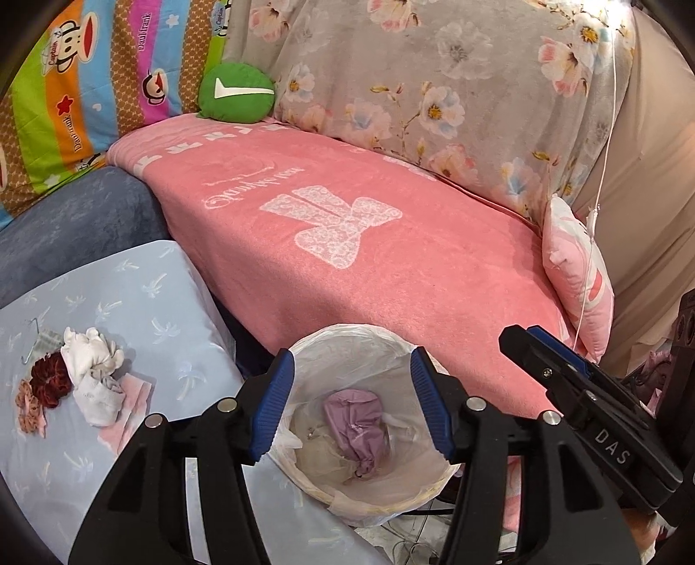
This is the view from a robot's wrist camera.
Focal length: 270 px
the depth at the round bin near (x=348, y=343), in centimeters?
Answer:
37.2
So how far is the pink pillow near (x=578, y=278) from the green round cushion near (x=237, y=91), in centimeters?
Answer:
131.6
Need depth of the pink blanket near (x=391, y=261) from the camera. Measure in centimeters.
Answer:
45.2
